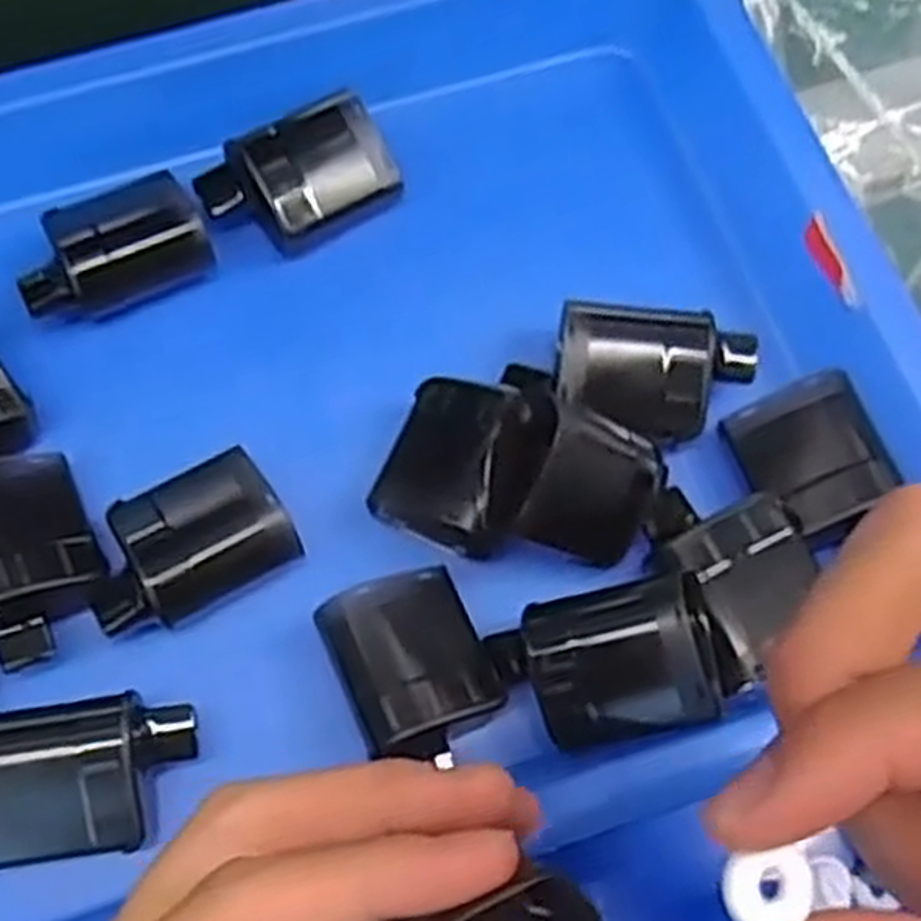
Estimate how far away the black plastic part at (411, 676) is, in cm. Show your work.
Endpoints: (364, 583), (438, 760)
Physical size: about 5.0 cm
Apparent size = sqrt((438 - 364)^2 + (760 - 583)^2) = 192 px
Focal length: about 1140 px
Depth = focal length * physical size / apparent size = 1140 * 5.0 / 192 = 29.7 cm
